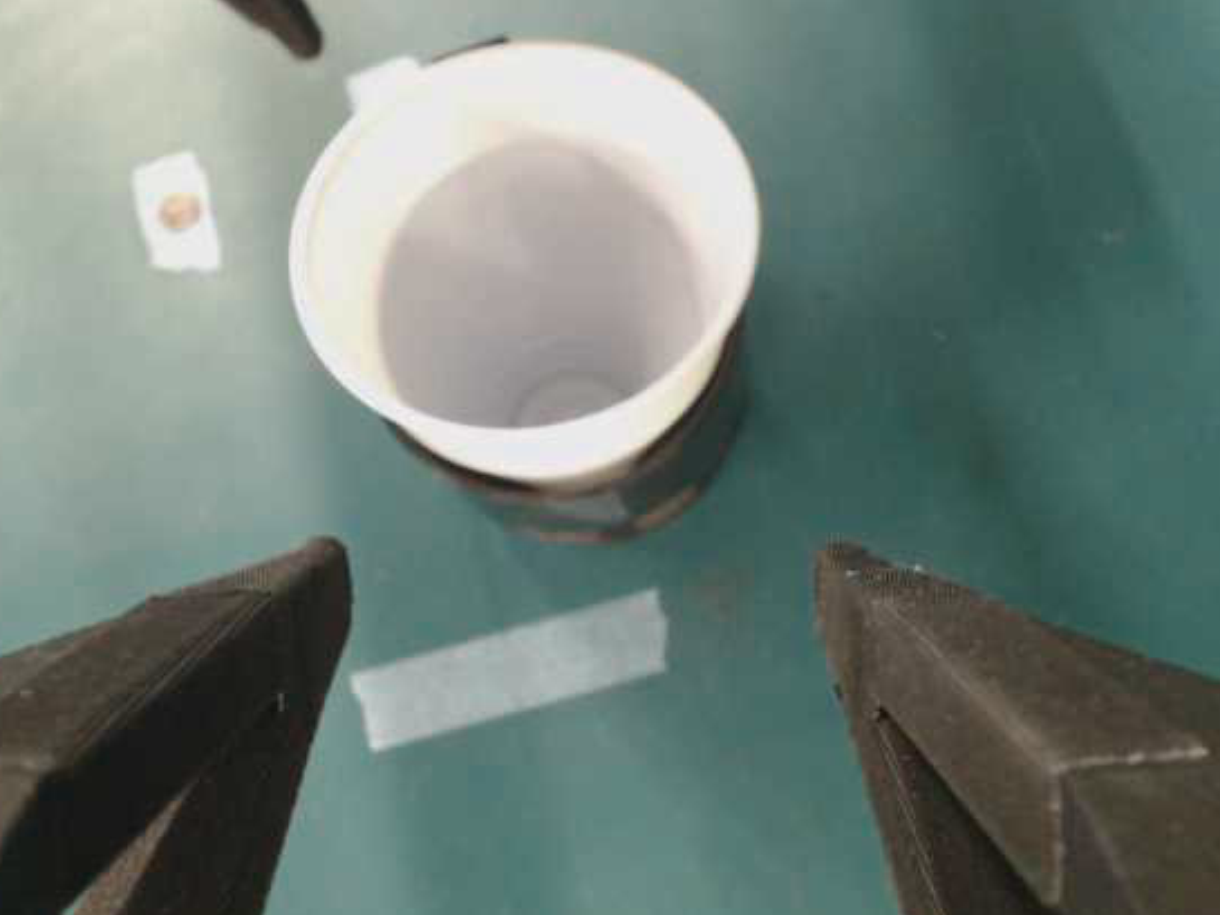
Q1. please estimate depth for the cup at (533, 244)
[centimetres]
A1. Approximately 28.9 centimetres

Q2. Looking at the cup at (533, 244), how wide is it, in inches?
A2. Approximately 3.0 inches

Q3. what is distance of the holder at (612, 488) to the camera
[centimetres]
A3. Approximately 26.3 centimetres

